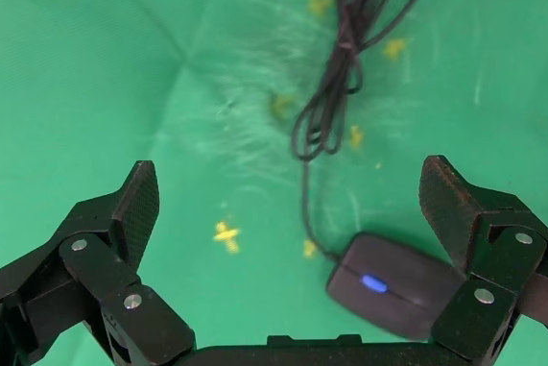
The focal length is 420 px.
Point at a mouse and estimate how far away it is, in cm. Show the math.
Pixel: (393, 283)
Edges: (374, 324), (412, 248)
Size in the image = sqrt((412 - 374)^2 + (324 - 248)^2) = 85 px
True size ≈ 6.0 cm
Distance from the camera = focal length * true size / size in the image = 420 * 6.0 / 85 = 29.6 cm
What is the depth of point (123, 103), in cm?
21.7
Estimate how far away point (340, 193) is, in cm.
26.7
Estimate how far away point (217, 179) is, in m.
0.242
